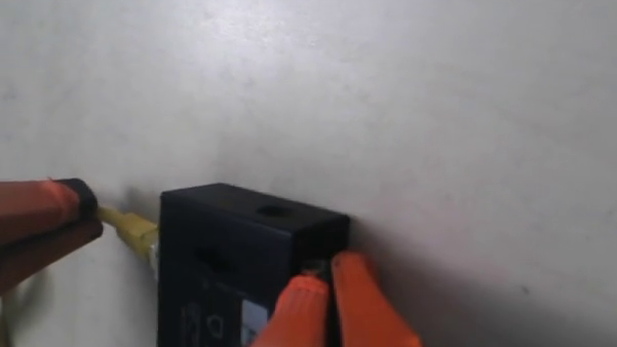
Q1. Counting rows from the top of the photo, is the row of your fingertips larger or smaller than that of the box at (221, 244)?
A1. larger

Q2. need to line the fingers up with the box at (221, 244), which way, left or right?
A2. left

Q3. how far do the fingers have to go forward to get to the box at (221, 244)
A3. 9 mm

